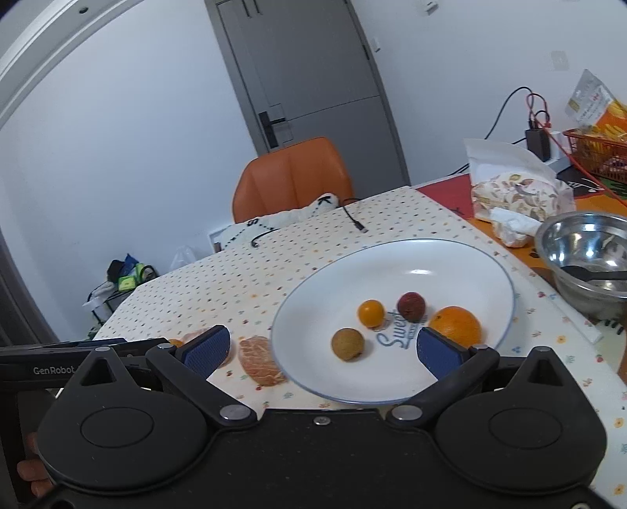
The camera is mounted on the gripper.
To touch the orange @ (x=453, y=322) and then the brown-green fruit @ (x=347, y=343), should the gripper travel to the left or right?
left
To stack the brown-green fruit @ (x=347, y=343) on top of the orange @ (x=453, y=322), which way across the picture must the brown-green fruit @ (x=347, y=343) be moved, right or left?
right
The white bowl @ (x=449, y=273) should sit in the middle of the final image. Adding canvas is not allowed, only trimming: which side, left or right?
left
